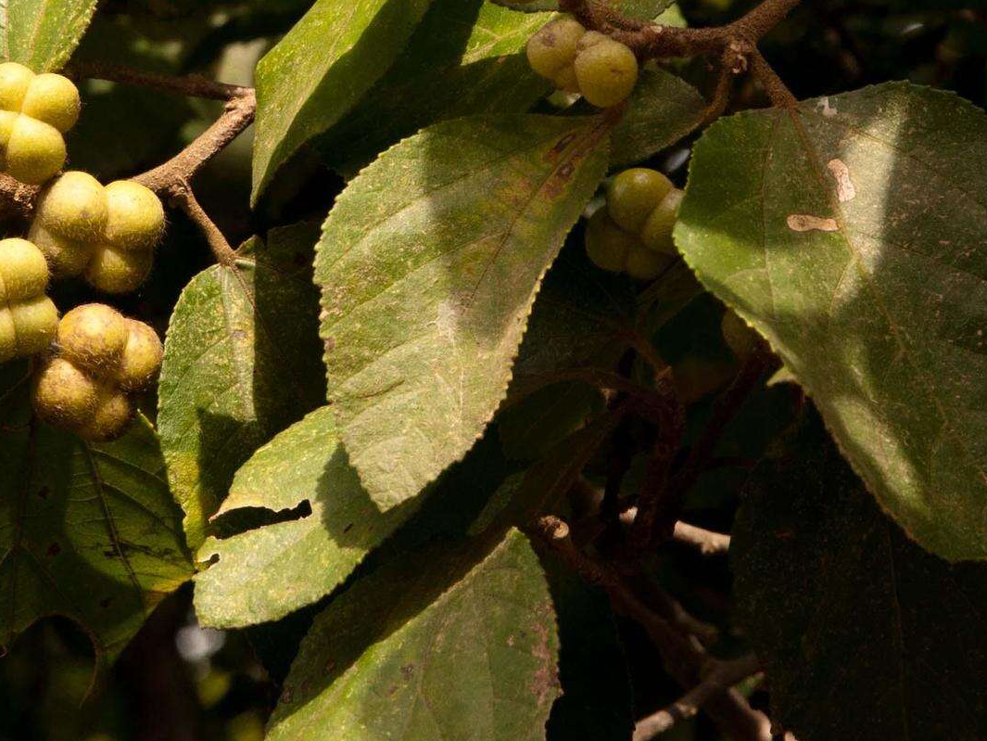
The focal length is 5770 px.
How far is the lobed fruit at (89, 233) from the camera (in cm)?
97.5
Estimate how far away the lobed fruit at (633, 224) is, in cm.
99.9
